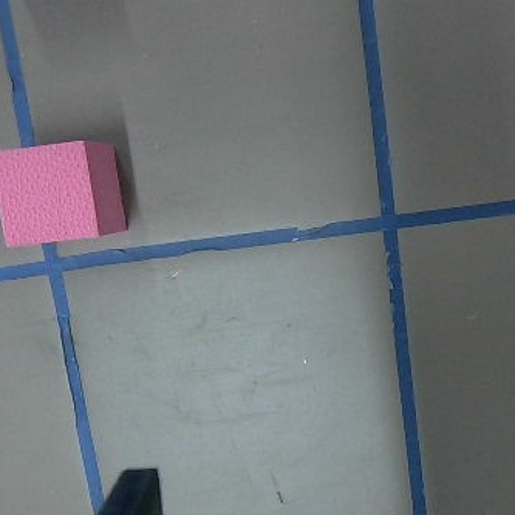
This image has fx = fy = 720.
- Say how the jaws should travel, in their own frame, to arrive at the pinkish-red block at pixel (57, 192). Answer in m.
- left by 0.183 meters, up by 0.046 meters, forward by 0.295 meters
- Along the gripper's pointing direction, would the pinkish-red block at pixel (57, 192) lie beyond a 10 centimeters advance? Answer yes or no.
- yes
